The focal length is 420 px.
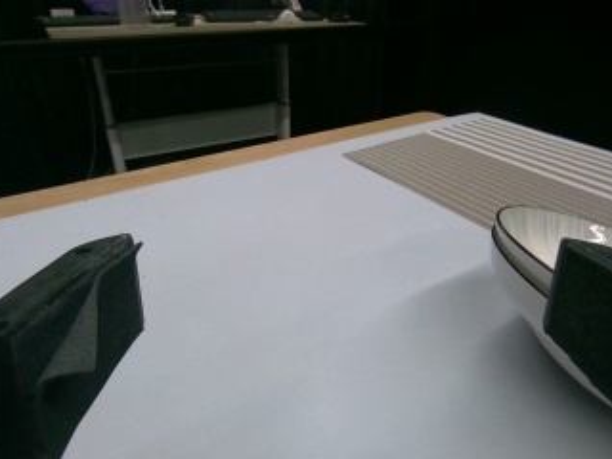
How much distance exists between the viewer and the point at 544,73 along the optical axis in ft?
3.18

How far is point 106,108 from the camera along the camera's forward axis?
1.48 m

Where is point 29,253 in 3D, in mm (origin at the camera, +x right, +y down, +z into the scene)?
(-220, 19, 326)

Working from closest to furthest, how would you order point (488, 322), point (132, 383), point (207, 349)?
1. point (132, 383)
2. point (207, 349)
3. point (488, 322)

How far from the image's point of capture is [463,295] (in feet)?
0.96

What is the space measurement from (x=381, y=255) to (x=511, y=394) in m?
0.14

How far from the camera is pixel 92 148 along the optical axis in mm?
1600

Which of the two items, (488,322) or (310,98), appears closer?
(488,322)

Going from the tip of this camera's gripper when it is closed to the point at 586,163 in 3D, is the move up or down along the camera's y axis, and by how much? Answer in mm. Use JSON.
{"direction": "up", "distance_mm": 87}

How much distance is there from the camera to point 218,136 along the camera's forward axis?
5.863 ft

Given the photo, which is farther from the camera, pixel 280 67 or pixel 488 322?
pixel 280 67

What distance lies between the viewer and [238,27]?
113.5 centimetres

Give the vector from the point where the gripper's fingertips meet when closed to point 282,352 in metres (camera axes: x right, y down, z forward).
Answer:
(-0.022, 0.065, 0.130)

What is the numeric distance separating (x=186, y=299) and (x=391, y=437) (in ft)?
0.52

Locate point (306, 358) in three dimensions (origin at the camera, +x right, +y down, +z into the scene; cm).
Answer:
(0.0, 7.5, 24.1)

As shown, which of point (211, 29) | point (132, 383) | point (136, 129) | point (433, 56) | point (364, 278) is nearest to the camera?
point (132, 383)

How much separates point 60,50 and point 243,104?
2.991 feet

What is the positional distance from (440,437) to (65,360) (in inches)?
7.42

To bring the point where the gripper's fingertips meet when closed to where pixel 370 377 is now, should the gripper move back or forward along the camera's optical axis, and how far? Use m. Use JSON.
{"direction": "forward", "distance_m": 0.117}

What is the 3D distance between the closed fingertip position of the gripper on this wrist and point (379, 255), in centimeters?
22.5

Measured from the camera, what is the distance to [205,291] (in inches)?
11.43

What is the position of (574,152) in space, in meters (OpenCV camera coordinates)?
(0.344, -0.099, 0.532)

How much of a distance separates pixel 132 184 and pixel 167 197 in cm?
6.6

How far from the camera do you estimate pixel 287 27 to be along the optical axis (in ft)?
3.84

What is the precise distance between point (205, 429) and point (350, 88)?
2035 millimetres

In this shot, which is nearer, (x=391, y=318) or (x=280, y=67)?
(x=391, y=318)

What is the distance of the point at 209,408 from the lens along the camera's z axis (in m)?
0.21
